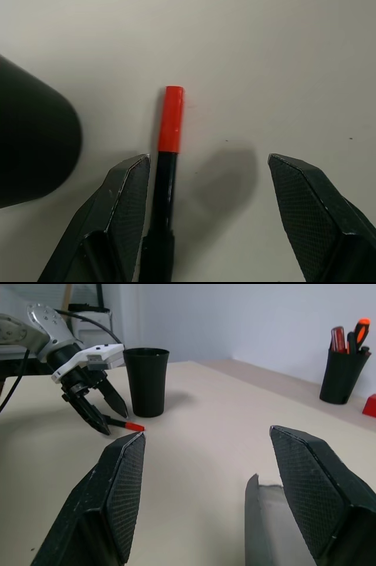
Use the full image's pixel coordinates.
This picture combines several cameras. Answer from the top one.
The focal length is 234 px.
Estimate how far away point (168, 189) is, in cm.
11.0
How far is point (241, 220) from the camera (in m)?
0.11
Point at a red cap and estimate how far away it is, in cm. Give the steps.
Position in the image: (172, 117)
Endpoints: (168, 151), (174, 86)
Apparent size = √((174 − 168)² + (151 − 86)²) = 65 px
Actual size ≈ 3.3 cm
Depth = focal length × actual size / apparent size = 234 × 3.3 / 65 = 11.9 cm
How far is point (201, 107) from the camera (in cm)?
11.7
